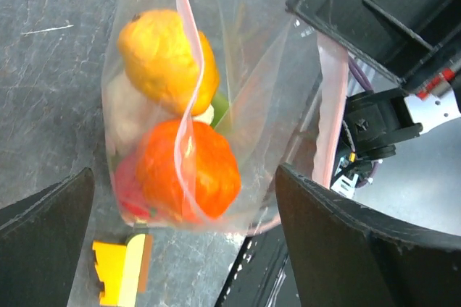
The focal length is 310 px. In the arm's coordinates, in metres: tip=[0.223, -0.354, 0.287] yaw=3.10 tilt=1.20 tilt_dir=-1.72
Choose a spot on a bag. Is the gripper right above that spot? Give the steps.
Bag: pixel (181, 129)
Going straight down, the gripper lands at: (158, 190)
Error right in the image ~ 0.003 m
Error up in the image ~ 0.027 m
Image right, in the arm's axes = (cos(yaw), sin(yaw)) = (cos(3.10), sin(3.10)) = (-0.999, 0.042)
Image up, in the arm's axes = (-sin(yaw), cos(yaw)) = (-0.042, -0.999)
Move = error right * image right + error up * image up = 0.003 * (-0.999, 0.042) + 0.027 * (-0.042, -0.999) = (-0.004, -0.027) m
Target = tip + move = (0.223, -0.354) + (-0.004, -0.027) = (0.219, -0.381) m
Length of the move = sqrt((-0.004)**2 + (-0.027)**2) = 0.027 m
Lined up (within 0.02 m)? 0.027 >= 0.02, so no
